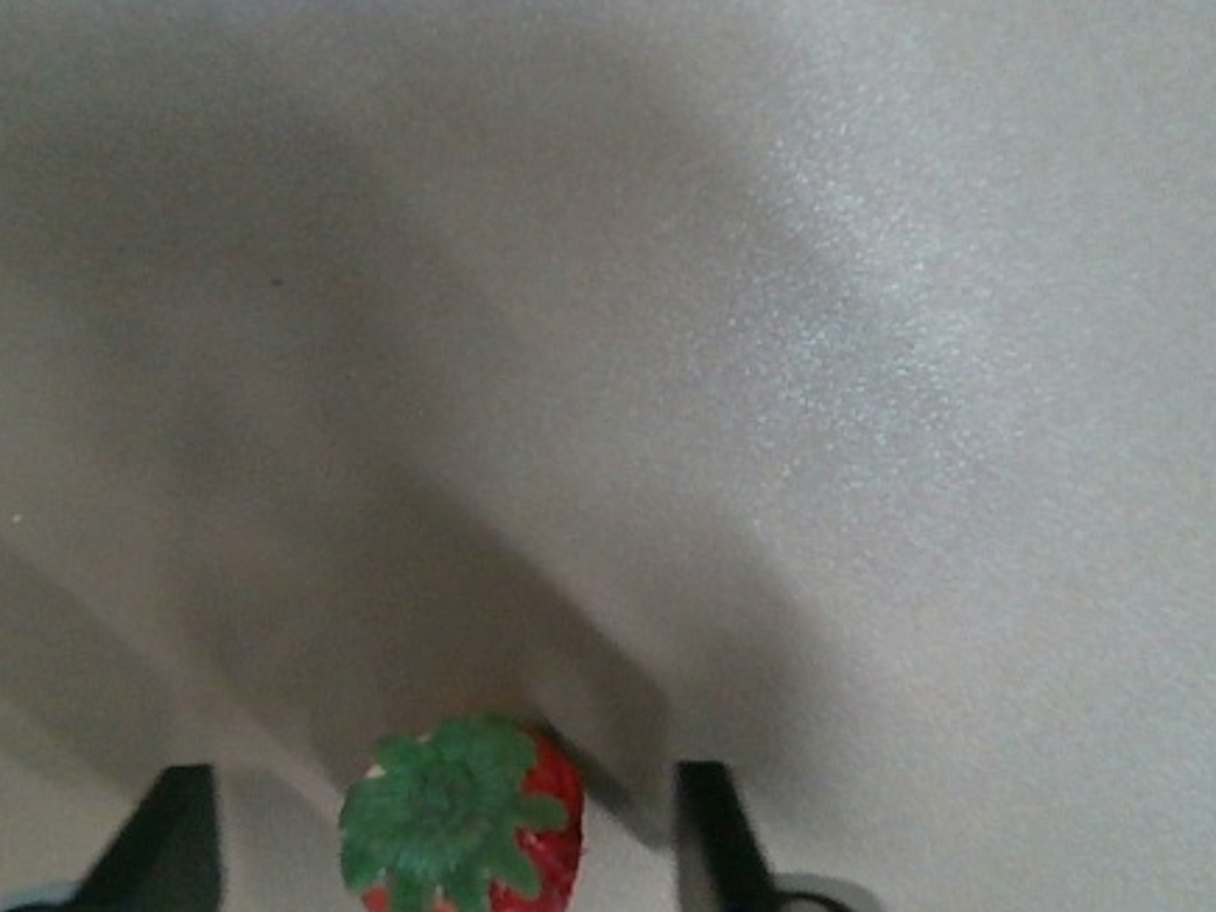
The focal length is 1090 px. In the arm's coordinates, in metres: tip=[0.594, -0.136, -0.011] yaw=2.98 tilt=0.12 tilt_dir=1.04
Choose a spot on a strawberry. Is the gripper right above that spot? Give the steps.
Strawberry: at (459, 826)
Where the gripper would land: (447, 818)
Error right in the picture ≈ 0.004 m
Error up in the picture ≈ 0.017 m
Picture right, in the arm's axes = (cos(yaw), sin(yaw)) = (cos(2.98), sin(2.98)) = (-0.987, 0.161)
Picture up, in the arm's axes = (-sin(yaw), cos(yaw)) = (-0.161, -0.987)
Move = error right * picture right + error up * picture up = 0.004 * (-0.987, 0.161) + 0.017 * (-0.161, -0.987) = (-0.007, -0.016) m
Goal = tip + move = (0.594, -0.136) + (-0.007, -0.016) = (0.587, -0.152) m
Length of the move = sqrt((-0.007)^2 + (-0.016)^2) = 0.017 m
Lined up (within 0.02 m)? 0.017 < 0.02, so yes
